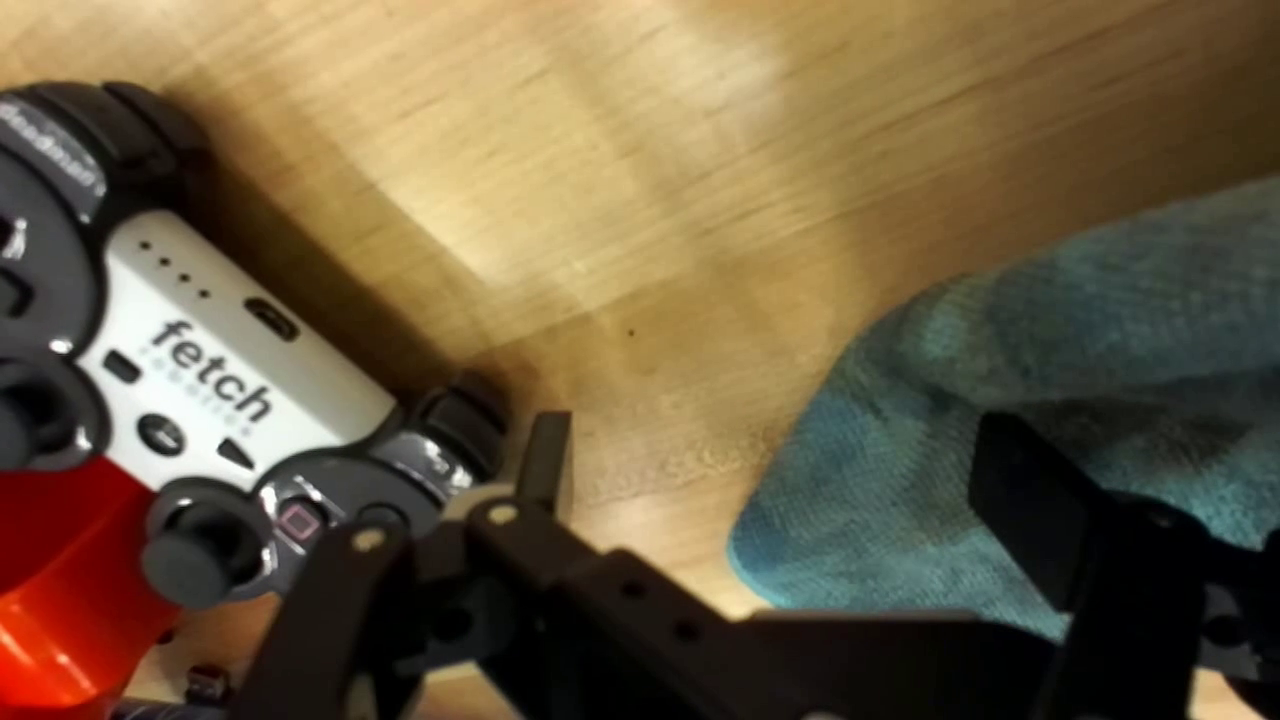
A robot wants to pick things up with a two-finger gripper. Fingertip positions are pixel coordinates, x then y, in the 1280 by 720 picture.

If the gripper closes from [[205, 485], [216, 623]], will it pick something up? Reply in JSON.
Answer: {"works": true}

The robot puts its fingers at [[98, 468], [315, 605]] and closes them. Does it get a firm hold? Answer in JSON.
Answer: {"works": true}

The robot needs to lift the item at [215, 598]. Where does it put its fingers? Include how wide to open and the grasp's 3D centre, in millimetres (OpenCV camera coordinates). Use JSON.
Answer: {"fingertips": [[62, 446], [334, 639]], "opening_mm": 67, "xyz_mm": [-92, 40, 155]}

